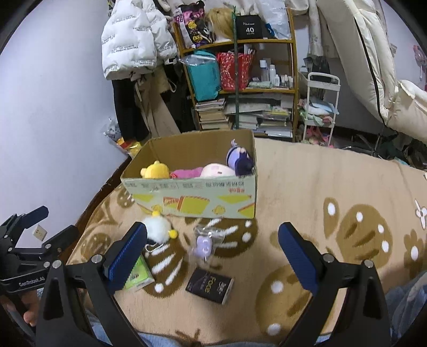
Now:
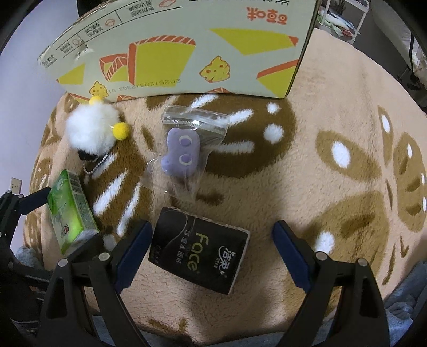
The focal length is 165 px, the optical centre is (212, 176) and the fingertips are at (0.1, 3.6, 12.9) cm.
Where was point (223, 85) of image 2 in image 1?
[223, 215]
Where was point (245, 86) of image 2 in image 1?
[233, 215]
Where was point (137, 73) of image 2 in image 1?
[182, 207]
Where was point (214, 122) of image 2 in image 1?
[219, 233]
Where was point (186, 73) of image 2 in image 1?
[205, 210]
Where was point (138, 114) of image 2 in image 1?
[181, 225]
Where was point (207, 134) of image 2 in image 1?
[215, 239]
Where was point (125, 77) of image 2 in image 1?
[175, 207]
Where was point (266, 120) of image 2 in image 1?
[243, 230]
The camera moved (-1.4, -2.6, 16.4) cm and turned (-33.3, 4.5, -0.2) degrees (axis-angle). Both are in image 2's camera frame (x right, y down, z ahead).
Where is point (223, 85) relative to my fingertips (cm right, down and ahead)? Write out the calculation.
In image 1: (223, 215)
Lens distortion: too large to triangulate
Depth by eye ≈ 12.6 cm
Right of the camera ≈ 0.9 cm
Down from the camera ≈ -7.9 cm
From the fingertips = (right, down, depth) - fingertips = (0.9, -7.9, 12.6) - (0.1, 3.6, 12.9) = (0.8, -11.5, -0.3) cm
Is that point where the fingertips would close? no
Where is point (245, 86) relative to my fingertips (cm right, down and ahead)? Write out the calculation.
In image 1: (233, 215)
Lens distortion: too large to triangulate
Depth by eye ≈ 12.5 cm
Right of the camera ≈ 2.8 cm
Down from the camera ≈ -7.8 cm
From the fingertips = (right, down, depth) - fingertips = (2.8, -7.8, 12.5) - (0.1, 3.6, 12.9) = (2.7, -11.4, -0.4) cm
Is that point where the fingertips would close? no
